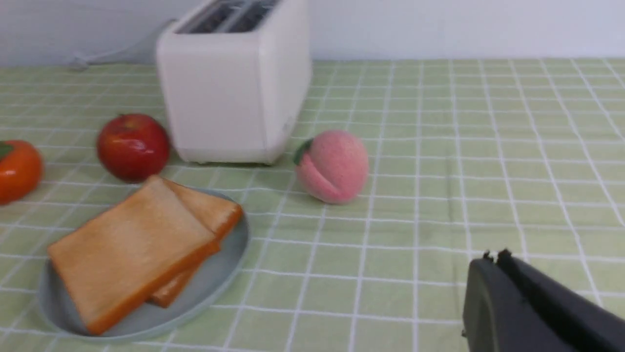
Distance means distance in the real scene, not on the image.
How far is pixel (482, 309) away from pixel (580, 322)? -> roughly 1.8 cm
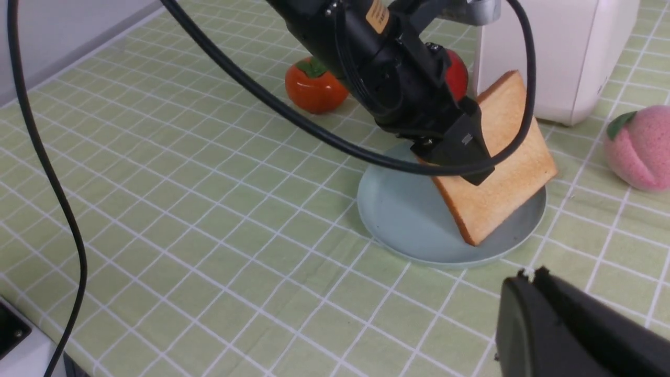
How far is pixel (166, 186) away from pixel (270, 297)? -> roughly 24.3 cm
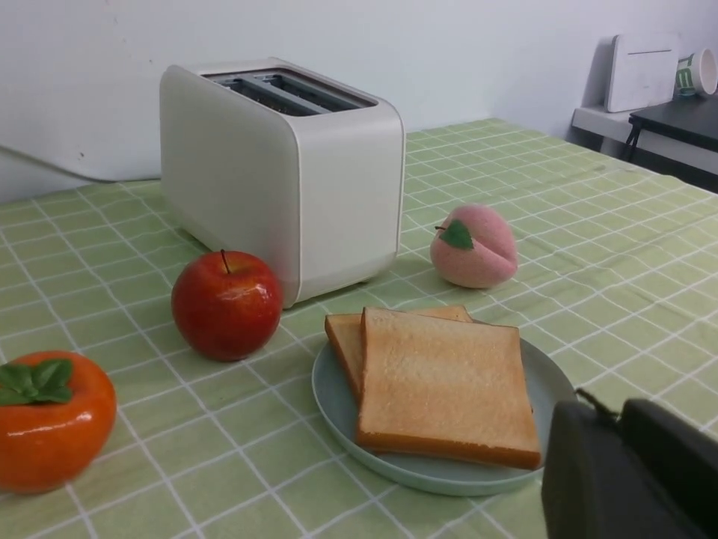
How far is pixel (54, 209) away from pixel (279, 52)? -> roughly 33.9 cm
